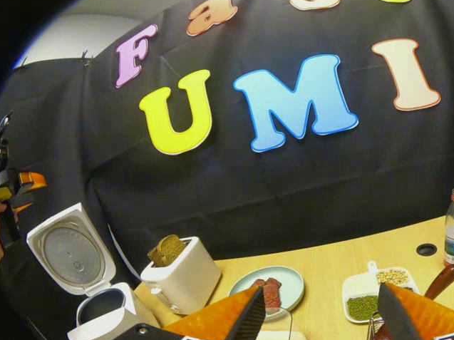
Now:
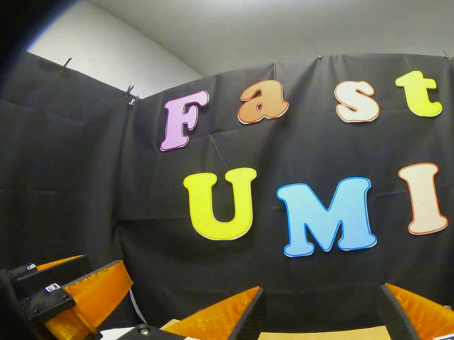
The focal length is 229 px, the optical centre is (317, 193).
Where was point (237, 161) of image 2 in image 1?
[189, 68]
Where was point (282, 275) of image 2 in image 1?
[256, 179]
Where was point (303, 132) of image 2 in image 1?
[256, 27]
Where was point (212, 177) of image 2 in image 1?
[166, 91]
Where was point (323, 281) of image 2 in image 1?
[303, 178]
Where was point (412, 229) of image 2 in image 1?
[398, 104]
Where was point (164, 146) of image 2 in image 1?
[119, 83]
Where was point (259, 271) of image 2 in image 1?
[230, 180]
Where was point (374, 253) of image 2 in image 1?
[358, 137]
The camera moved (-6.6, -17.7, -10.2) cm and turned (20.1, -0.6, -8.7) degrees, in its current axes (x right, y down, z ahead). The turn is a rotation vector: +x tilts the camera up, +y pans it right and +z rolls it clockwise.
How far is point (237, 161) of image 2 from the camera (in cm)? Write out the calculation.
Same point in image 1: (189, 68)
Lens distortion: too large to triangulate
Depth by eye ≈ 83.4 cm
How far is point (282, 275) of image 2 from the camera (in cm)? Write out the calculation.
Same point in image 1: (256, 179)
Lens distortion: too large to triangulate
Depth by eye ≈ 78.1 cm
